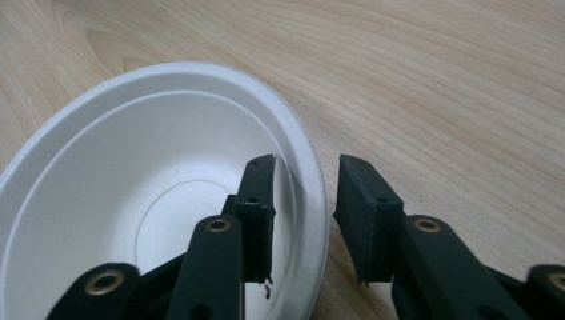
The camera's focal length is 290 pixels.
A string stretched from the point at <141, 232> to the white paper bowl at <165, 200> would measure 0.02 m.
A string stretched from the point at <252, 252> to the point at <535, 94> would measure 0.15 m.
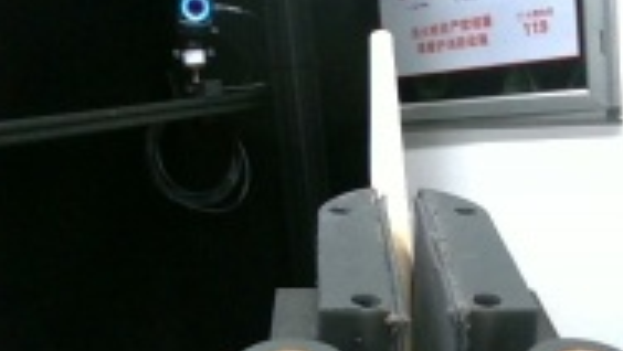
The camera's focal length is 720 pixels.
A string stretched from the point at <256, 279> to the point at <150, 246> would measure 0.29 m.
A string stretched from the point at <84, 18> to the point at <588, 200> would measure 1.05 m.
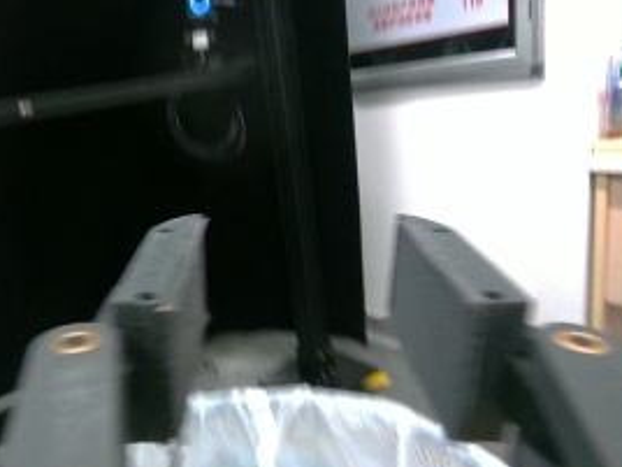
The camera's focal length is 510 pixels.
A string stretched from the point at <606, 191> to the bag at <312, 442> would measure 1.25 m.
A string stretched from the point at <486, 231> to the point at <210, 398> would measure 1.36 m.
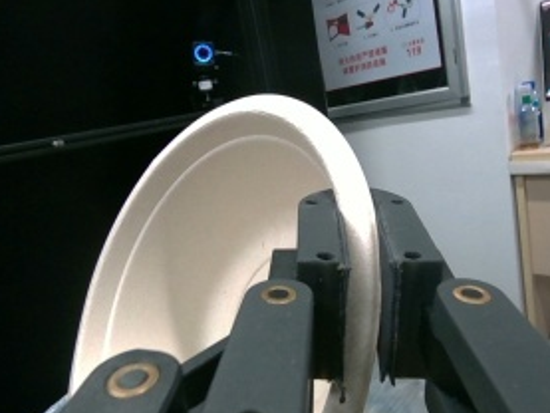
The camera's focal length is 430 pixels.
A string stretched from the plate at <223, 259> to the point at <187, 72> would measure 1.32 m.
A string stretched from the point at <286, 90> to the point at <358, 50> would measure 0.30 m.
